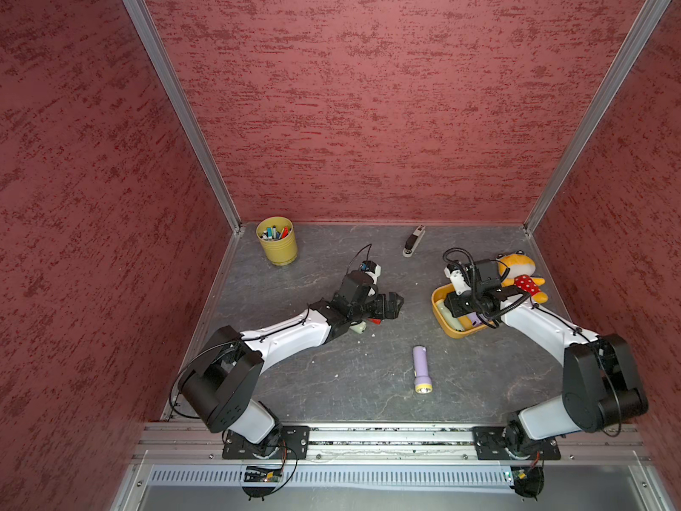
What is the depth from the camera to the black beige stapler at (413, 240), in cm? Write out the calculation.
True span ≈ 13.9 cm
Opposite edges: (405, 256), (421, 224)
Span in the image = sqrt((421 - 405)^2 + (256 - 224)^2) = 36 px
Focal length ≈ 310 px
Distance from the camera = focal length * true span / span in the image = 310 * 13.9 / 36 = 119.7 cm
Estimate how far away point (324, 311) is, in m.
0.645
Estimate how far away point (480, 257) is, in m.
1.139
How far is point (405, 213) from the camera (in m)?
1.230
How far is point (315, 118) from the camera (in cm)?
92.2
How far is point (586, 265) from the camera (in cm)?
95.3
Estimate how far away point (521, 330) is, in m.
0.597
